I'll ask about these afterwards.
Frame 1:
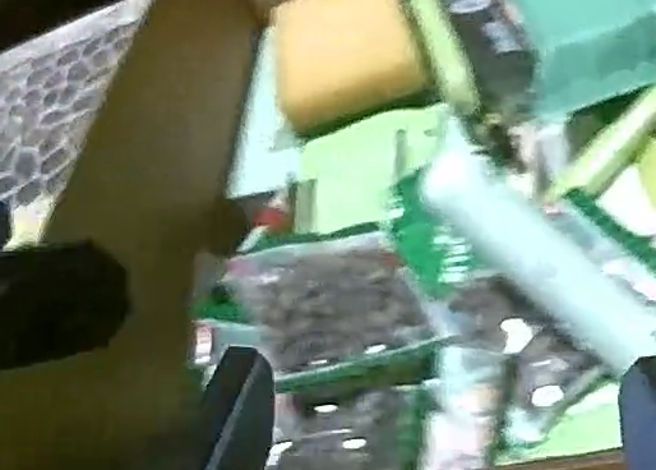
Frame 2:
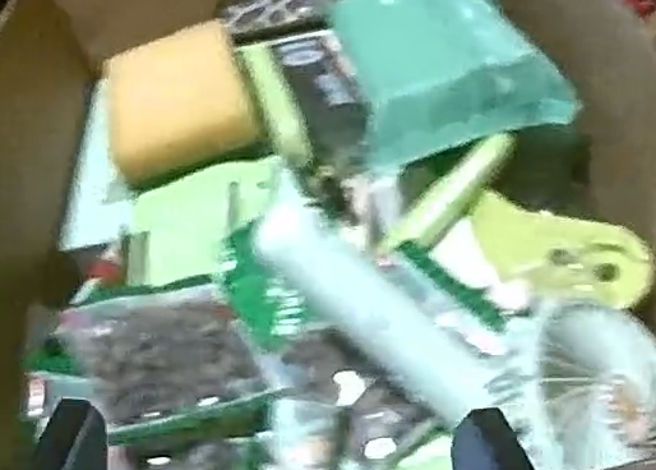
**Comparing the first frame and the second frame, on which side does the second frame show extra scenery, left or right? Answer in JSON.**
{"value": "right"}

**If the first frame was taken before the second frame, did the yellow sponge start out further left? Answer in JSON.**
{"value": "no"}

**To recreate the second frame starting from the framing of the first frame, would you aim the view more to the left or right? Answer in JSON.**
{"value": "right"}

